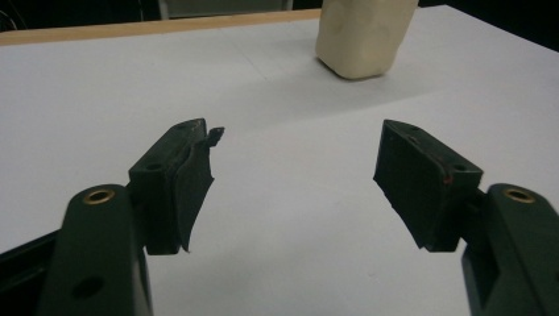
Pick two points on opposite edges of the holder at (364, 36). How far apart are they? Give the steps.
Real size ≈ 9.8 cm
Edges: (317, 40), (402, 40)
Size in pixels = 402 − 317 = 85 px
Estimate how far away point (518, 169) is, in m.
0.263
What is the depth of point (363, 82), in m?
0.348
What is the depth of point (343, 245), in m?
0.187
